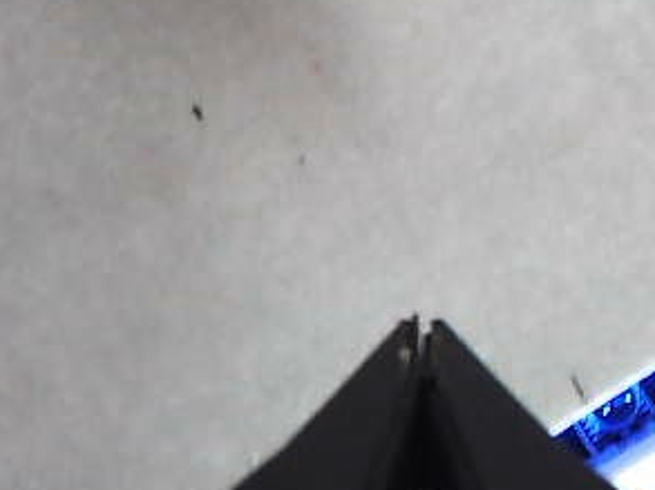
Input: The spot at pixel [36, 453] — depth?
Options: 68 centimeters | 33 centimeters
Output: 33 centimeters
Input: Depth of the spot at pixel [325, 12] from the viewer?
Options: 67 centimeters | 34 centimeters | 133 centimeters | 260 centimeters
Output: 34 centimeters
Input: Give me the depth of the spot at pixel [195, 338].
Options: 8 centimeters | 33 centimeters | 17 centimeters
Output: 33 centimeters
Input: Depth reading at the spot at pixel [61, 352]?
Options: 60 centimeters | 33 centimeters
Output: 33 centimeters
Input: How far is the spot at pixel [41, 164] away from the spot at pixel [36, 453]?
Options: 9 centimeters | 17 centimeters
Output: 9 centimeters
Input: Is the spot at pixel [289, 175] less than 20 centimeters out from the lens?
Options: Yes | No
Output: No
